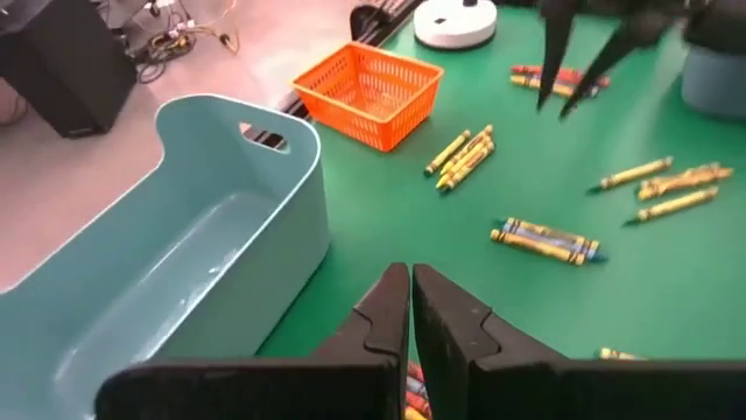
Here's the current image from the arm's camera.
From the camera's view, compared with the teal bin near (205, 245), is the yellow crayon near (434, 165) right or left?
right
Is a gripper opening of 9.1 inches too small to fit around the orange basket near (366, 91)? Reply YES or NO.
NO
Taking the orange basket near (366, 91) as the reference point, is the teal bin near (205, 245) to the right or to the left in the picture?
left
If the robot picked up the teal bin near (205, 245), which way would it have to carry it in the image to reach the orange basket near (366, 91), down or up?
up
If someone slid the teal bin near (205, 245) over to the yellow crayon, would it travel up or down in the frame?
up
